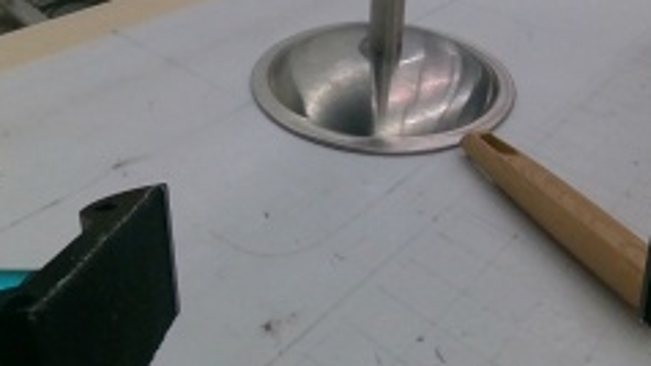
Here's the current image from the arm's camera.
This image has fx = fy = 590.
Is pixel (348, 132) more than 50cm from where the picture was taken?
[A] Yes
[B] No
[B]
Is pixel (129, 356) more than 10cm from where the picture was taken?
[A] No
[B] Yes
[A]
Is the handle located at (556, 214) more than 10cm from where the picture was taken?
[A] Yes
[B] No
[A]
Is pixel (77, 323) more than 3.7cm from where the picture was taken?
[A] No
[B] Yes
[B]
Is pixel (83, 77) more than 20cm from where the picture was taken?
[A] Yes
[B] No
[A]
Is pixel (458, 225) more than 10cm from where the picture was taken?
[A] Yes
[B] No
[A]
